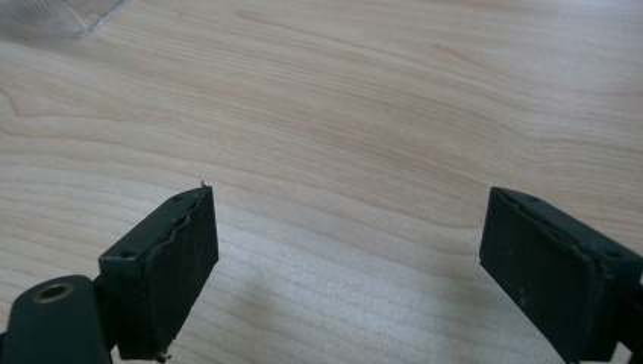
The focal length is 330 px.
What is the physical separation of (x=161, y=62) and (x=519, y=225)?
186mm

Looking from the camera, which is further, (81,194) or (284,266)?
(81,194)

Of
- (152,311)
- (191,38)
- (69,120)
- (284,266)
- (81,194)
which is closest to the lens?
(152,311)

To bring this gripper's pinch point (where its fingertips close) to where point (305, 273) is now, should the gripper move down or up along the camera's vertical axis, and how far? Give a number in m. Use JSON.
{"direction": "down", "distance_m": 0.024}

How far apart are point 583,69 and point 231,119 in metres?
0.170

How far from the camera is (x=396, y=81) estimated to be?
0.527 ft

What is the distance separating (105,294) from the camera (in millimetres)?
63

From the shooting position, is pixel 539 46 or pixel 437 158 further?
pixel 539 46

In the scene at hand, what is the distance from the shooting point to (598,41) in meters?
0.164

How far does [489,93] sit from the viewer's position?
153 millimetres

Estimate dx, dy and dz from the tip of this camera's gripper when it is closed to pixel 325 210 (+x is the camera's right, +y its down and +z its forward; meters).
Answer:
(-0.007, 0.002, 0.017)

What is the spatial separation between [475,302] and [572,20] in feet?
0.539

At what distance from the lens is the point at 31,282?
4.82 inches

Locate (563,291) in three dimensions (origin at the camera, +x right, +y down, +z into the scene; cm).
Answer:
(5.0, 2.2, 6.7)

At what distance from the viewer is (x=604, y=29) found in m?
0.169

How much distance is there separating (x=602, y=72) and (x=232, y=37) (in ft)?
0.618

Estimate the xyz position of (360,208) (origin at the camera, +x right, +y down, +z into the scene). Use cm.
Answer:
(1.6, 1.0, 12.8)

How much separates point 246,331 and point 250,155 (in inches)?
2.80

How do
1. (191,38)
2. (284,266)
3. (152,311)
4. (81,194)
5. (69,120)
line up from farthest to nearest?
(191,38) → (69,120) → (81,194) → (284,266) → (152,311)

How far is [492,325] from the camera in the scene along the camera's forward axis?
10.5cm

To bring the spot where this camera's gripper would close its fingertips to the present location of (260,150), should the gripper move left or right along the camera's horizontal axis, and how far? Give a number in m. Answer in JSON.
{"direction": "left", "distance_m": 0.035}

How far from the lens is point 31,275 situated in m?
0.124

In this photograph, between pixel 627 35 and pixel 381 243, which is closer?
pixel 381 243

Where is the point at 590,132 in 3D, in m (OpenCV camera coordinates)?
(0.115, -0.021, 0.138)

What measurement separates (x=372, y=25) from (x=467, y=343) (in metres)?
0.161

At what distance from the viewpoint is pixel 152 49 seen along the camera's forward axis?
0.187 m

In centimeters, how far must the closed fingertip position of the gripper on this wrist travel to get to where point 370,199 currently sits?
2.1
